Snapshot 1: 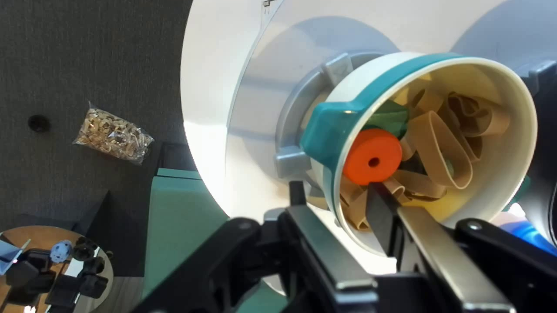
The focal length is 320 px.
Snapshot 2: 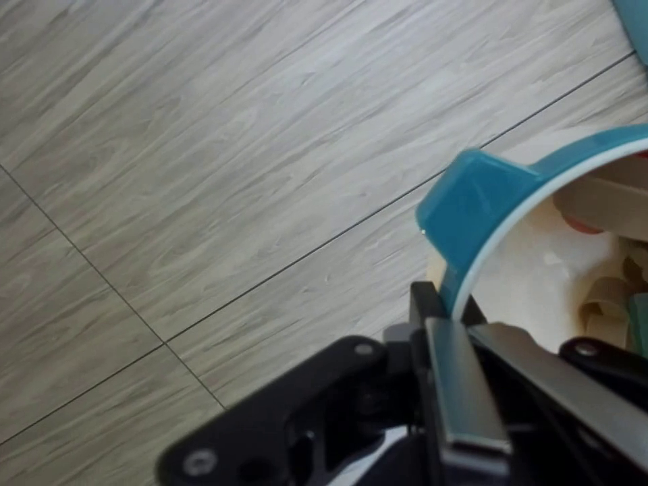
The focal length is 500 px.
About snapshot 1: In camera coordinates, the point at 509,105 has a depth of eighteen centimetres.
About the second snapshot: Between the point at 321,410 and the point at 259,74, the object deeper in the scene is the point at 259,74.
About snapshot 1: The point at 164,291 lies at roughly eight centimetres from the camera.
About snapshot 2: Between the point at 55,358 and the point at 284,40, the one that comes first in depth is the point at 284,40.
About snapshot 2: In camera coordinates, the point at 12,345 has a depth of one hundred sixty-nine centimetres.
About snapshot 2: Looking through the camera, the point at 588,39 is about one hundred thirty centimetres away.
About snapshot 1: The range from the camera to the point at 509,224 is thirty-three centimetres.
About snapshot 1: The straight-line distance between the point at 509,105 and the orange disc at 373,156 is eight centimetres.
